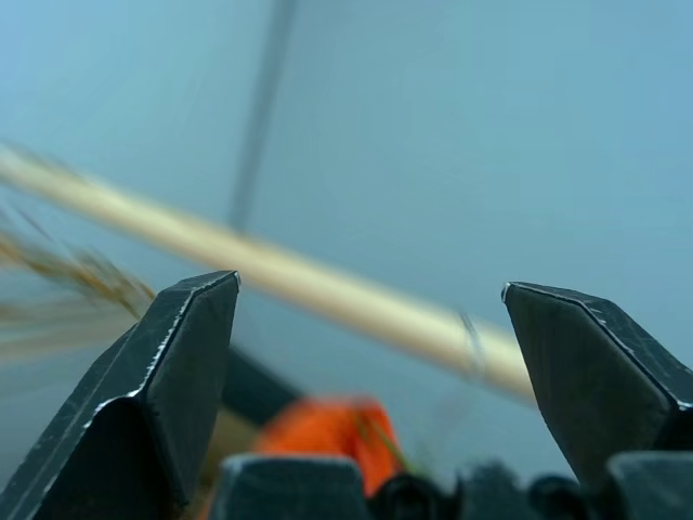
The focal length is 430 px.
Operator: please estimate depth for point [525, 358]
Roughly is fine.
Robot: I'd say 4 in.
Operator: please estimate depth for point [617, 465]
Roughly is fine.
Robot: I'd say 2 in.
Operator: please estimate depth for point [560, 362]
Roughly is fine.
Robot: I'd say 3 in.
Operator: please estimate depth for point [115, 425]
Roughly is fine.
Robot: I'd say 2 in.
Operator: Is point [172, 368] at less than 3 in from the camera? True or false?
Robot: true
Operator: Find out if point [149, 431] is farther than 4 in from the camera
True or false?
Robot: false
